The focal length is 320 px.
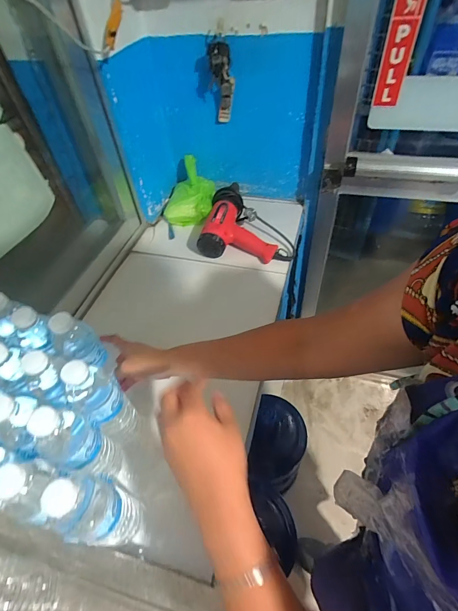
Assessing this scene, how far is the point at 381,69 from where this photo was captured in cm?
63.0

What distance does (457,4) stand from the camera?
44.26 inches

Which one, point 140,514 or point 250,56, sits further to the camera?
point 250,56

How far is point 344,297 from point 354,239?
0.44 metres

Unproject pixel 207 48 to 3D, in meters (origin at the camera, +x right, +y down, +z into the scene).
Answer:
(-0.046, -0.542, 0.677)

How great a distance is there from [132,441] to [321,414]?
1.02m

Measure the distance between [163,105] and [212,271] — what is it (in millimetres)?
435

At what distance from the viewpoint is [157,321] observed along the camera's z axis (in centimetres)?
81.9

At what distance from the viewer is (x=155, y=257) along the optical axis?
823 mm

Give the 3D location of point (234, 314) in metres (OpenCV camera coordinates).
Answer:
(0.013, 0.023, 0.822)

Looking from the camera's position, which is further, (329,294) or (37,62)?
(329,294)

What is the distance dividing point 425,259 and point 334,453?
1.23m

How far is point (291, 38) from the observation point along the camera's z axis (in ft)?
2.23

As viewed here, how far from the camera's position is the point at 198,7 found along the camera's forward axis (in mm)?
660

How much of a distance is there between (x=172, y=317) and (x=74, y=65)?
1.784ft

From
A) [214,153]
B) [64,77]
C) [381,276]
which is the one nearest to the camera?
[64,77]

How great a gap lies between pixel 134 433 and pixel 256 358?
0.26m

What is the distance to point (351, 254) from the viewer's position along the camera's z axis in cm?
202.9

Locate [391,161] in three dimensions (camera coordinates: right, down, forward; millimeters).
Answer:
(371, -329, 729)

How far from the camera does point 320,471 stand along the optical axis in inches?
49.11

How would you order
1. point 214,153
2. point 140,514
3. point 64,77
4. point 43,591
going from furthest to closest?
point 214,153 → point 64,77 → point 140,514 → point 43,591

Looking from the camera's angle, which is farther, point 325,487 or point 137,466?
point 325,487

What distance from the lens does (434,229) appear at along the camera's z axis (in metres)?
1.84
